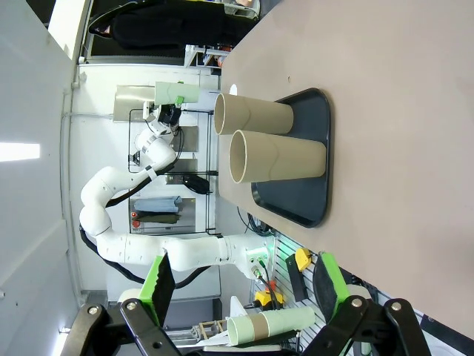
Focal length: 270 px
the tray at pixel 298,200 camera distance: 54.7 centimetres
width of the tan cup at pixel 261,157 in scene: 7.1 centimetres
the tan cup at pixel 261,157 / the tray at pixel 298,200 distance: 18.9 centimetres
